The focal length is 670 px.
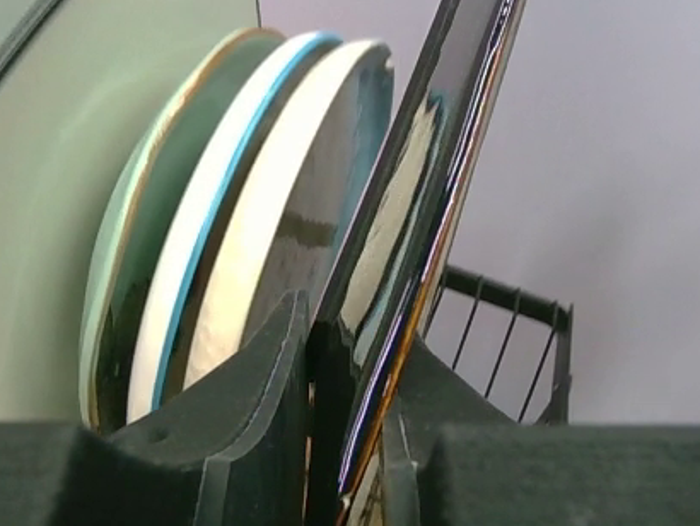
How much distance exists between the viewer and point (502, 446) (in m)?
0.033

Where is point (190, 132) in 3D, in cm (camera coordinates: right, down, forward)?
(-5.0, -4.1, 21.1)

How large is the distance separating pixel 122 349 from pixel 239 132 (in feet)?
0.249

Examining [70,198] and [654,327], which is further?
[654,327]

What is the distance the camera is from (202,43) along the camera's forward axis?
0.891 feet

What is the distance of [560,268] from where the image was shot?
505mm

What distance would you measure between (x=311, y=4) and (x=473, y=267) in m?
0.252

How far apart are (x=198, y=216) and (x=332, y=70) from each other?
69 mm

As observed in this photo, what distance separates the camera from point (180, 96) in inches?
8.35

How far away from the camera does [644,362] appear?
49.9 centimetres

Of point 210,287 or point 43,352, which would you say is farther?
point 43,352

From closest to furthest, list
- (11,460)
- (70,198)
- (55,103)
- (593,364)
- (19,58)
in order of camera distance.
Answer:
(11,460), (19,58), (55,103), (70,198), (593,364)

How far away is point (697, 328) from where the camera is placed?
464mm

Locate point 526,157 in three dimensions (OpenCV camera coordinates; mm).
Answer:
(129, -77, 480)

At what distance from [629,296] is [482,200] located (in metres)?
0.130

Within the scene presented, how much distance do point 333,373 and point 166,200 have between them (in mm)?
115

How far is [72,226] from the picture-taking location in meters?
0.224

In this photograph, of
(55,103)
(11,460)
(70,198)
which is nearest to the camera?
(11,460)

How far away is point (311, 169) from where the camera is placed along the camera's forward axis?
0.214 meters

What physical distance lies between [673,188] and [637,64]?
0.086 metres

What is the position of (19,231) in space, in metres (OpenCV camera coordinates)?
(-0.100, -0.010, 0.204)

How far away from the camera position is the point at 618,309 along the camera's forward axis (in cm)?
49.2
